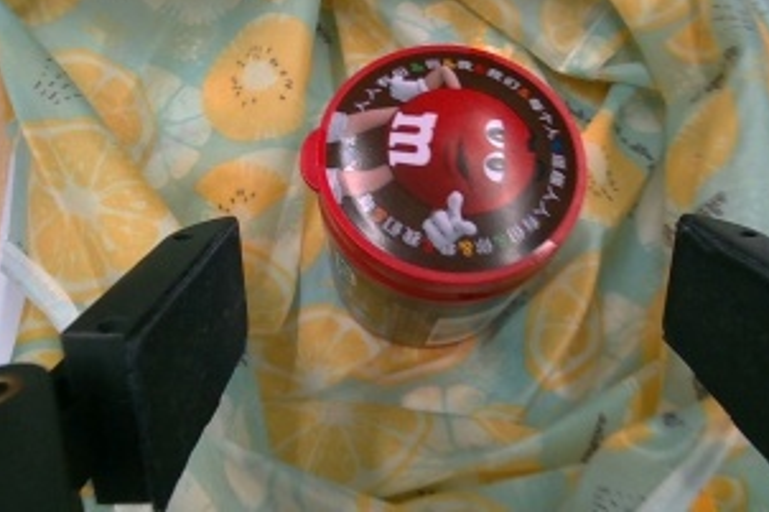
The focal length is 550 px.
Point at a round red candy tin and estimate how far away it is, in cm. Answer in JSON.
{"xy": [441, 161], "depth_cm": 12.5}
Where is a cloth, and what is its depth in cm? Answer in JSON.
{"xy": [184, 29], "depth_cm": 20.1}
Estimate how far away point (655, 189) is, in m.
0.197
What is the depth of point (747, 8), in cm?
16.7
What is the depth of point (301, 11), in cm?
18.9
